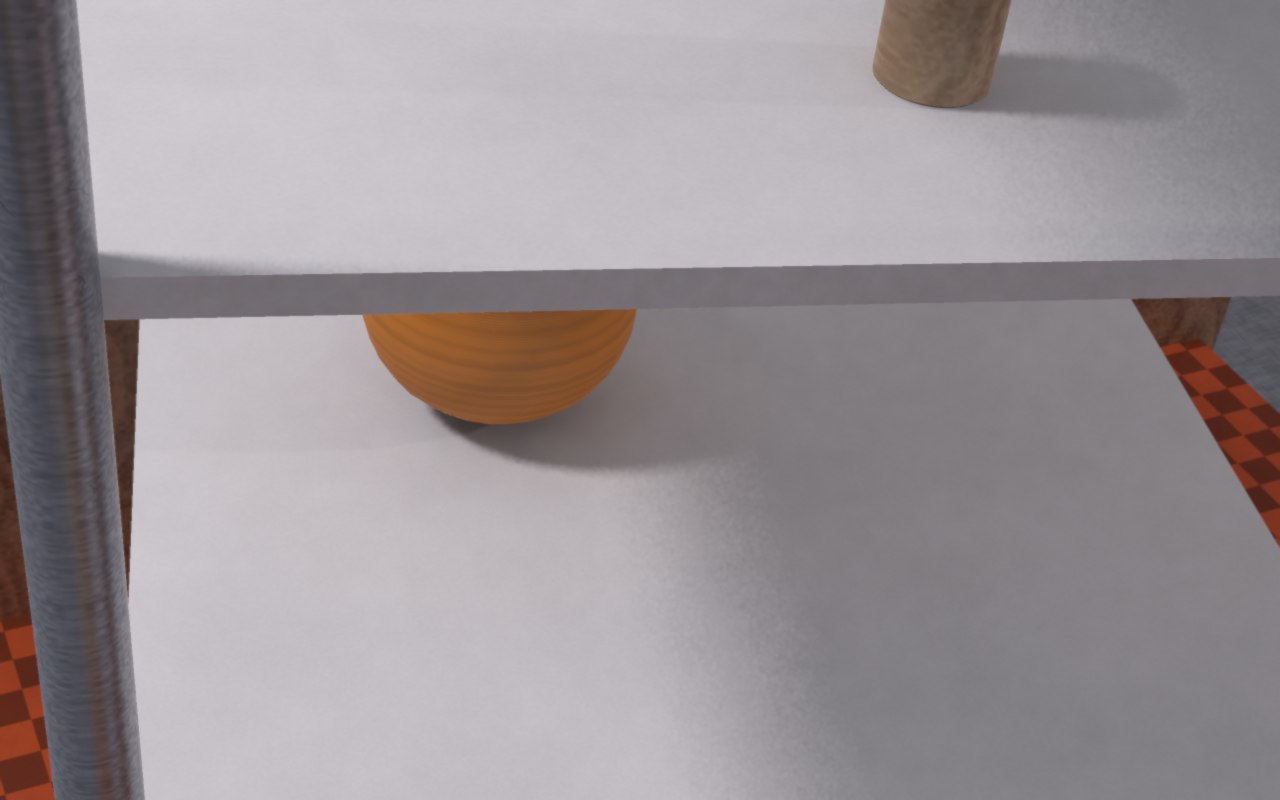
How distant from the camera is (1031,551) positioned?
428 mm

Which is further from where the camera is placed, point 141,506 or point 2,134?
point 141,506

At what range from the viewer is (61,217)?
235 mm

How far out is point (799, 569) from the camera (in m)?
0.416

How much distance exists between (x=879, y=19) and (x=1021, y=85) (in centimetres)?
2.7

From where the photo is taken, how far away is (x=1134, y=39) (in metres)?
0.326

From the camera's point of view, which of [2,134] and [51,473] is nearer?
[2,134]

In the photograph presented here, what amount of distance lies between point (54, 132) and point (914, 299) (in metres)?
0.115

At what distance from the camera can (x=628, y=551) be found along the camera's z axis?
415 millimetres

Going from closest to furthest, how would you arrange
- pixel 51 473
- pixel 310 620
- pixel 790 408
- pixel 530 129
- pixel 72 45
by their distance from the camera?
pixel 72 45, pixel 51 473, pixel 530 129, pixel 310 620, pixel 790 408

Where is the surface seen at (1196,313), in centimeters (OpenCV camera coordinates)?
(26.9, -4.2, 96.4)

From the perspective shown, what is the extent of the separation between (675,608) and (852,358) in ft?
0.324

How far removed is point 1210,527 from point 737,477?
10.5cm

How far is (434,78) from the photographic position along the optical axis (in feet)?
0.964

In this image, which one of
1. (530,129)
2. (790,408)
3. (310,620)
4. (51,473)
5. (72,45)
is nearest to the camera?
(72,45)

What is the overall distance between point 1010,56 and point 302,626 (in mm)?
175

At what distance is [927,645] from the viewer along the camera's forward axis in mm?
402

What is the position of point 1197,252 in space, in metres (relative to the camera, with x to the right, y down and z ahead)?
(0.078, -0.021, 0.277)

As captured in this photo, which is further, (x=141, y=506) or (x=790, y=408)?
(x=790, y=408)

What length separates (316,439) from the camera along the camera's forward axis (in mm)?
433

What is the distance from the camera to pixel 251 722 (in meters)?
0.369

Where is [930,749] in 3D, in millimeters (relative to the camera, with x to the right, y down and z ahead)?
(55, 67, 381)

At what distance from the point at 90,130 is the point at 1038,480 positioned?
245mm
